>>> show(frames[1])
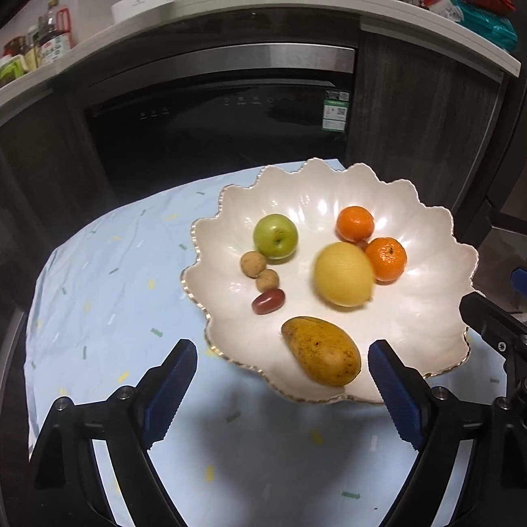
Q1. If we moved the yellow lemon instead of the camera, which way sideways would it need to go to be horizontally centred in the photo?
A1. left

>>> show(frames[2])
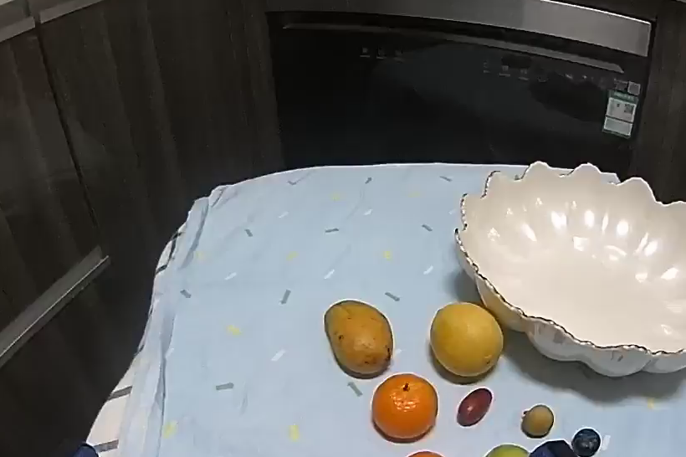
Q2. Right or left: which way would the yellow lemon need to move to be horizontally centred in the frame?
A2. left

